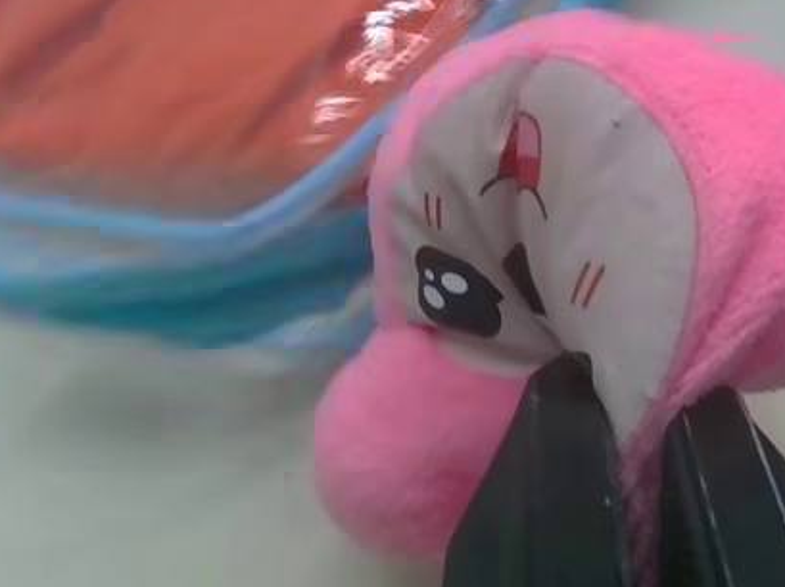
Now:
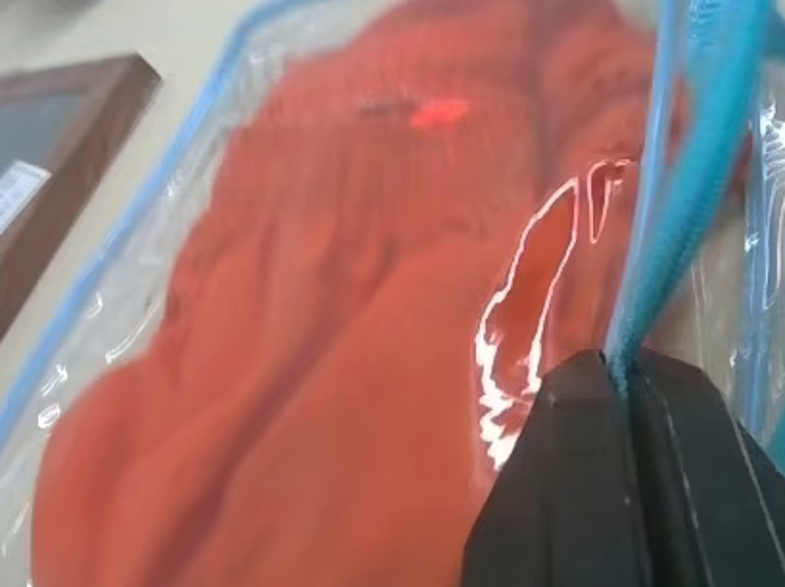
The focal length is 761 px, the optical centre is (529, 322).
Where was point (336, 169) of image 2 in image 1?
out of view
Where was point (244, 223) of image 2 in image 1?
out of view
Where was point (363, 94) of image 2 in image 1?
out of view
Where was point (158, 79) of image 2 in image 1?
out of view
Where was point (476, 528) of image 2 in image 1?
on the gripper
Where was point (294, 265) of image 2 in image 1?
out of view
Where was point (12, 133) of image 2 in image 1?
out of view
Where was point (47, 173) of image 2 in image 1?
out of view
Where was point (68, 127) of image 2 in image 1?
out of view
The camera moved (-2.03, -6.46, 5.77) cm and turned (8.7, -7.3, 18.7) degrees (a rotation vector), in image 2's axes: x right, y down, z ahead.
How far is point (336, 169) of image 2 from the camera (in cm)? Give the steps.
Same point in image 1: out of view, so can't triangulate
Estimated depth ≈ 18.4 cm
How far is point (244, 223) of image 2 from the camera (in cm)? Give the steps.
Same point in image 1: out of view, so can't triangulate
Estimated depth ≈ 18.6 cm
